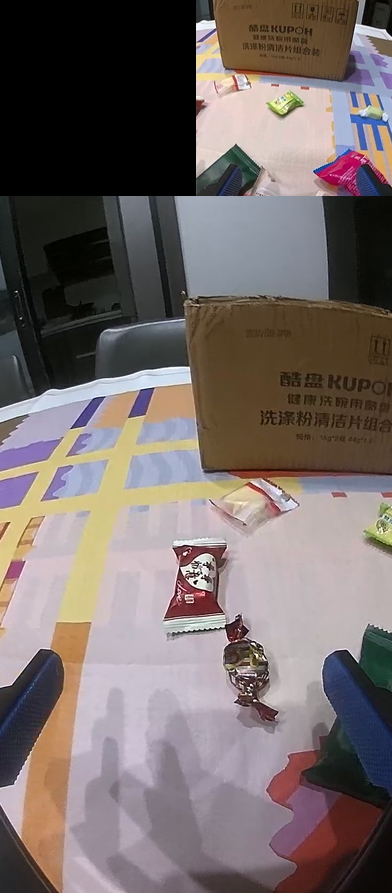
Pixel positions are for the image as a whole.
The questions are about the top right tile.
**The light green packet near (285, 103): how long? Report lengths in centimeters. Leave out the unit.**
4.6

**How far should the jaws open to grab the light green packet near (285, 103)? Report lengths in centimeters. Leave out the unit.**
2.7

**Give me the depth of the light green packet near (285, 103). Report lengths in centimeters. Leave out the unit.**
24.6

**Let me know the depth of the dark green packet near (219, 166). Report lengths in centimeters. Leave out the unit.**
17.6

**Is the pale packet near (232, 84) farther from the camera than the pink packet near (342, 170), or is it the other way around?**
pale packet

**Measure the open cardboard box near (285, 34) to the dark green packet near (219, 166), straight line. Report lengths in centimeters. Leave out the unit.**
21.1

